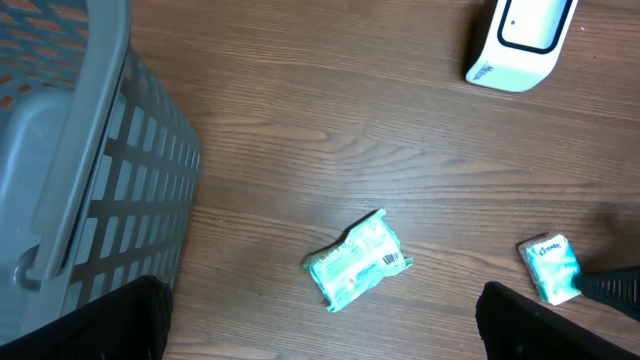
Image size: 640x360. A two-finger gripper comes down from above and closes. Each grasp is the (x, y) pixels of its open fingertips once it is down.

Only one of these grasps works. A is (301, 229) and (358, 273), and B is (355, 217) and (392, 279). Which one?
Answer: B

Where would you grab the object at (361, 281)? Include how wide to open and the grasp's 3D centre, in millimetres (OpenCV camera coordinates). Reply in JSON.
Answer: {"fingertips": [[338, 226], [374, 290]], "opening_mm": 90, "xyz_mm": [43, 97, 406]}

